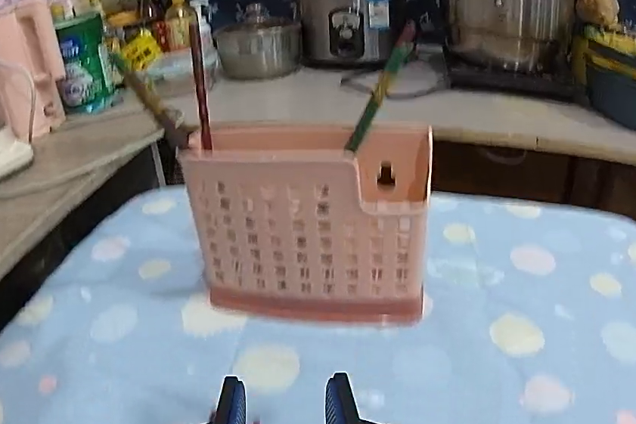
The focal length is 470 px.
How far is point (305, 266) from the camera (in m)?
0.36
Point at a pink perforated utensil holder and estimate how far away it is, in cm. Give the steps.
Position in the image: (312, 230)
Opposite edges: (194, 220), (426, 223)
Span in the image = √((426 - 194)² + (223 - 220)²) = 232 px
Actual span ≈ 18.1 cm
Depth = focal length · actual span / span in the image = 470 · 18.1 / 232 = 36.7 cm
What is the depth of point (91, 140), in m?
0.65
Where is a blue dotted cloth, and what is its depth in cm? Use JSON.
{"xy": [556, 367], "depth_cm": 31.4}
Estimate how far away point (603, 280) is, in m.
0.38
